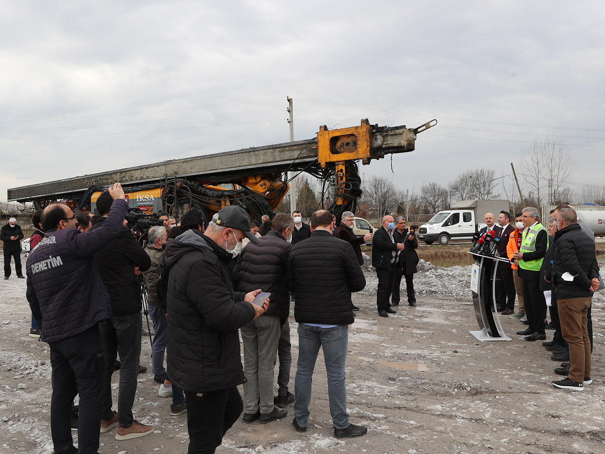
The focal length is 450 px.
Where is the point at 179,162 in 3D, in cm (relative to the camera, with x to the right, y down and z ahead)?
(-351, -185, 1260)

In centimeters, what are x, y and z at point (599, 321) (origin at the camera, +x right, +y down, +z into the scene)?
(520, 165, 827)

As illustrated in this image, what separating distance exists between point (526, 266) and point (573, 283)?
2.24 metres

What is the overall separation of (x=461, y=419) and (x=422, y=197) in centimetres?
6939

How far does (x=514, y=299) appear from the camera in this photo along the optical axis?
9.01 meters

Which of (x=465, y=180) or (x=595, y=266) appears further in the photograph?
(x=465, y=180)

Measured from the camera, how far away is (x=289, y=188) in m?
12.0

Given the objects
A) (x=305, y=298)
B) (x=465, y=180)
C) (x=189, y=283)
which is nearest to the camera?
(x=189, y=283)

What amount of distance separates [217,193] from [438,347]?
735 centimetres

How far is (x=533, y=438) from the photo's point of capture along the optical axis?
3.91 m

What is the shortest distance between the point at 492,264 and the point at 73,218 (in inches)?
230

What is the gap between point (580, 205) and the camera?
41.1 metres

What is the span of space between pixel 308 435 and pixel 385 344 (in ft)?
10.2

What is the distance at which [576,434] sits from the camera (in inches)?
158

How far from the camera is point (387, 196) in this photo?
190ft

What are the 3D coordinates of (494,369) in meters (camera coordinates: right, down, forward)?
(2.33, 1.73, 5.67)

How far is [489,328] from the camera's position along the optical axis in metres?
7.13

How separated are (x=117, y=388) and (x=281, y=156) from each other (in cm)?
741

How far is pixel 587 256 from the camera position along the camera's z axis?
206 inches

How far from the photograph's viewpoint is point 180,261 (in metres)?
2.75

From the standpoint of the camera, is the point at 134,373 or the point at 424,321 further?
the point at 424,321

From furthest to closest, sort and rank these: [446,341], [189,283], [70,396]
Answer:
[446,341] → [70,396] → [189,283]

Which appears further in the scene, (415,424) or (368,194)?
(368,194)
